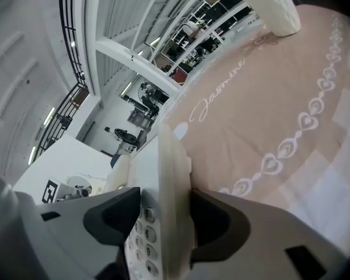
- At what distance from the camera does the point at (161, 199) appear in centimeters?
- 7.6 cm
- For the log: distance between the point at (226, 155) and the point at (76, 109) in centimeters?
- 494.1 cm
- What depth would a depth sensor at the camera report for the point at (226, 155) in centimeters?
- 10.6 cm
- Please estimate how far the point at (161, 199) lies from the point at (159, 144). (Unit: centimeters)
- 5.1 cm
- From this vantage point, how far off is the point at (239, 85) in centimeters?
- 13.3 cm
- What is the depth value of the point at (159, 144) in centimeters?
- 9.4 cm
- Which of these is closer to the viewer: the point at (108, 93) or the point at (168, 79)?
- The point at (168, 79)
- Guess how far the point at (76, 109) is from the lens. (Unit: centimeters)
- 275.8 cm
